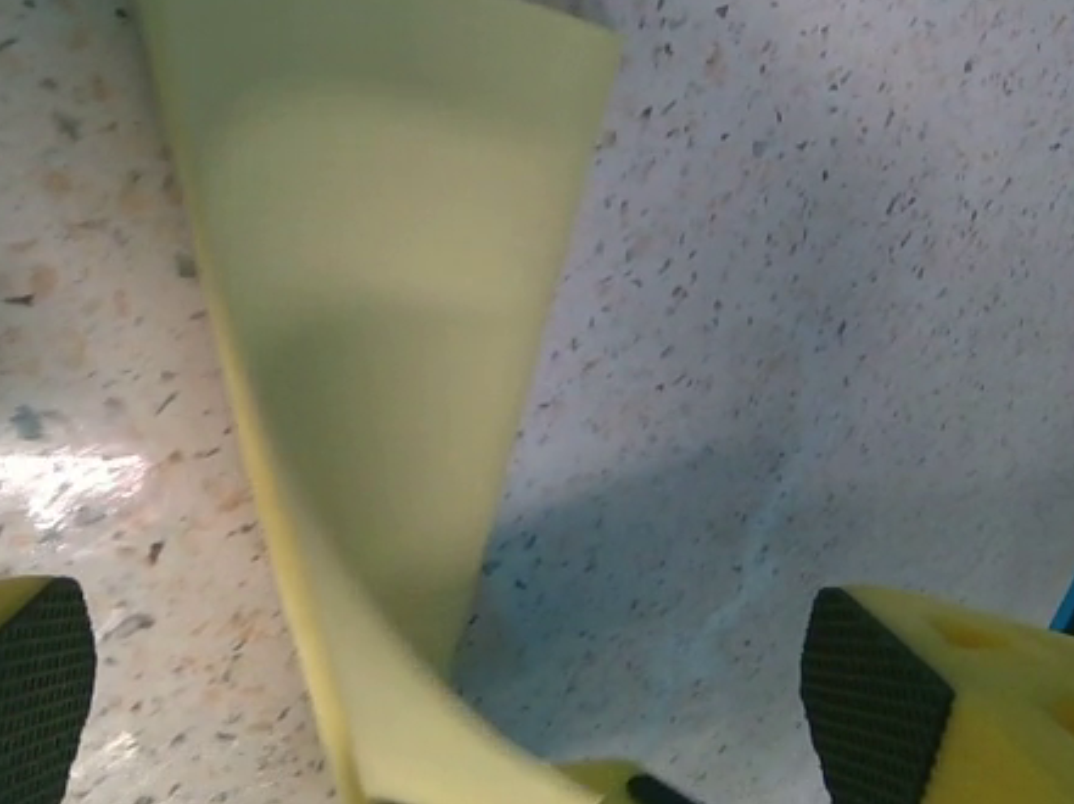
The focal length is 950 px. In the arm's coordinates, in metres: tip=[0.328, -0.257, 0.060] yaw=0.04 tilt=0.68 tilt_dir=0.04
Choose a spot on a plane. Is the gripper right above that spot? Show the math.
Plane: at (386, 303)
Where the gripper would land: (222, 404)
Gap right in the image ≈ 0.024 m
Gap up in the image ≈ 0.009 m
Image right, in the arm's axes = (cos(yaw), sin(yaw)) = (cos(0.04), sin(0.04)) = (0.999, 0.040)
Image up, in the arm's axes = (-sin(yaw), cos(yaw)) = (-0.040, 0.999)
Move = gap right × image right + gap up × image up = 0.024 × (0.999, 0.040) + 0.009 × (-0.040, 0.999) = (0.024, 0.010) m
Goal = tip + move = (0.328, -0.257) + (0.024, 0.010) = (0.352, -0.247) m
Length of the move = √(0.024² + 0.010²) = 0.026 m
Lined up (within 0.02 m)? 0.026 ≥ 0.02, so no
